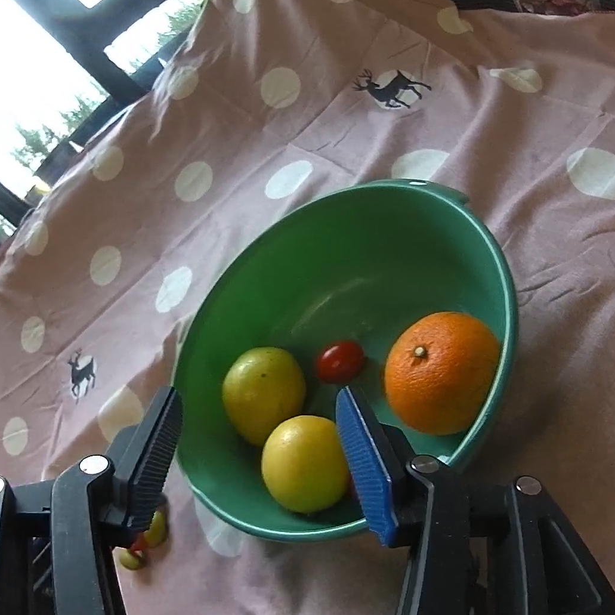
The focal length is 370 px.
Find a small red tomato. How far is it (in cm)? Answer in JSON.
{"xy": [339, 363], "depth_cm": 22.7}
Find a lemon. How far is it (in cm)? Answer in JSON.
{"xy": [305, 473], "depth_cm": 17.1}
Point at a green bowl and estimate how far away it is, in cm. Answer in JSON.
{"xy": [371, 258], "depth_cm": 24.7}
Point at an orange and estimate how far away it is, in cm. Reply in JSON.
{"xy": [441, 365], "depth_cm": 14.9}
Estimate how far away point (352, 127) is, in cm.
42.7
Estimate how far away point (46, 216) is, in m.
0.603
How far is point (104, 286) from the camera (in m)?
0.557
